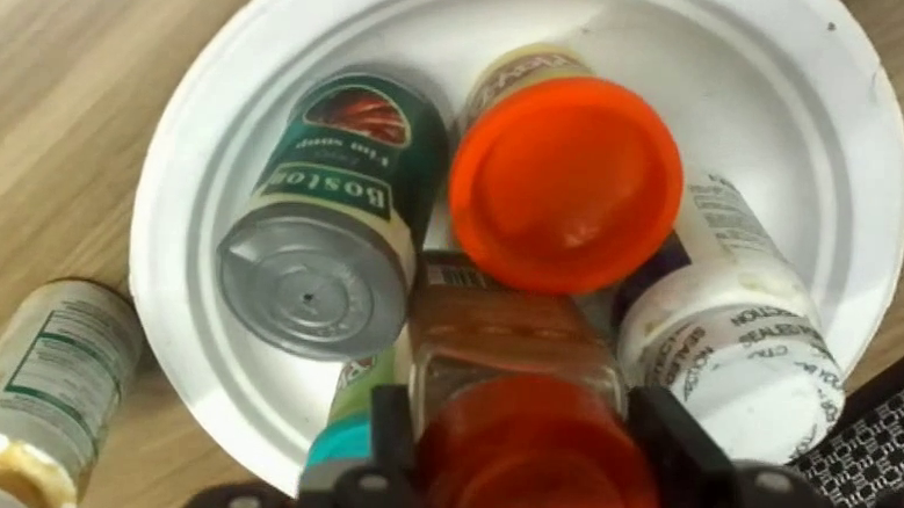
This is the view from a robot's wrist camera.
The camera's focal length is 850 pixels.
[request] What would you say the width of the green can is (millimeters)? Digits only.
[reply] 40
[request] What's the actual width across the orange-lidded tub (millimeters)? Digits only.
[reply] 50
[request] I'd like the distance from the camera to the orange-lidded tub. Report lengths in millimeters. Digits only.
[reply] 188
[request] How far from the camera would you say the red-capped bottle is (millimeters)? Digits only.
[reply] 177
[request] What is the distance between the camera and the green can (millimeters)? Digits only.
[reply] 187
